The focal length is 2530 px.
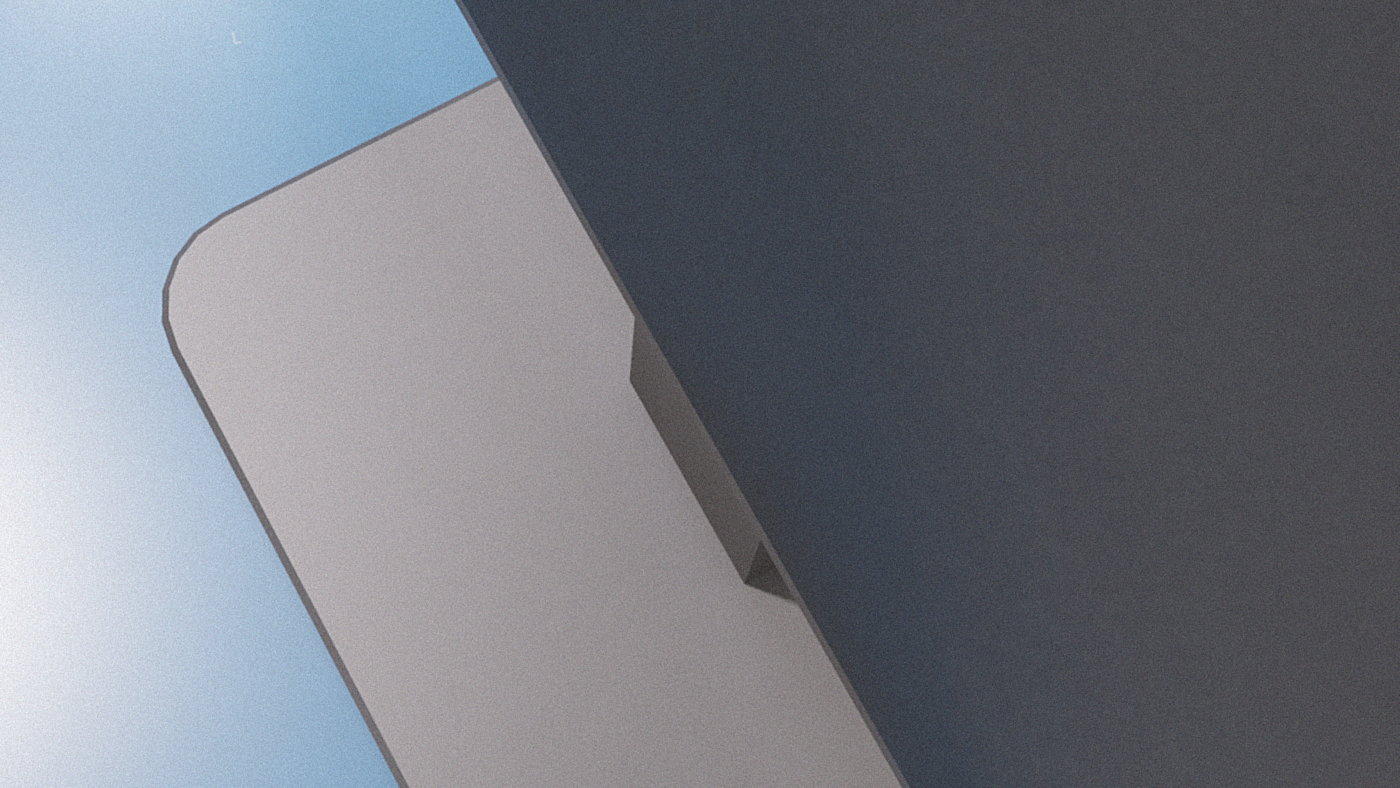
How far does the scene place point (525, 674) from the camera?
1.885 ft

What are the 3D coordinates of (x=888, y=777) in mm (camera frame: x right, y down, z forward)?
(43, 87, 573)

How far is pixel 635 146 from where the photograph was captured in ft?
1.30

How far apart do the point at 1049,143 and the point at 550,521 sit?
36.9cm

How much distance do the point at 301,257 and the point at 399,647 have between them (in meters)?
0.10

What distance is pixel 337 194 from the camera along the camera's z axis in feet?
1.97

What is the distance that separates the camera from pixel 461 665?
22.61 inches

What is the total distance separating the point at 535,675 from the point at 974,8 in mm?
368

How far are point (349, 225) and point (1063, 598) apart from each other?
33.6 cm

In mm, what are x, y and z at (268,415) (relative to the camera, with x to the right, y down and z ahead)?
(-100, 5, 587)

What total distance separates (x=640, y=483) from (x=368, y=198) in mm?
94

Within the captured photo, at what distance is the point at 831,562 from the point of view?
16.32 inches

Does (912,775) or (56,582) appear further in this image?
(56,582)

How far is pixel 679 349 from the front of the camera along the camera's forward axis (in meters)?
0.45

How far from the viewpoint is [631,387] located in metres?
0.59

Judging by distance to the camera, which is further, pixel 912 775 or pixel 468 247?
pixel 468 247

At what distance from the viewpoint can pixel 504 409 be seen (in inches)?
23.22

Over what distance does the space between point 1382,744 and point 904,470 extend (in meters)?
0.12

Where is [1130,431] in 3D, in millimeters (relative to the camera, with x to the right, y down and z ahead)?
(41, 4, 242)

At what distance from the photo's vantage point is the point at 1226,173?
0.629ft
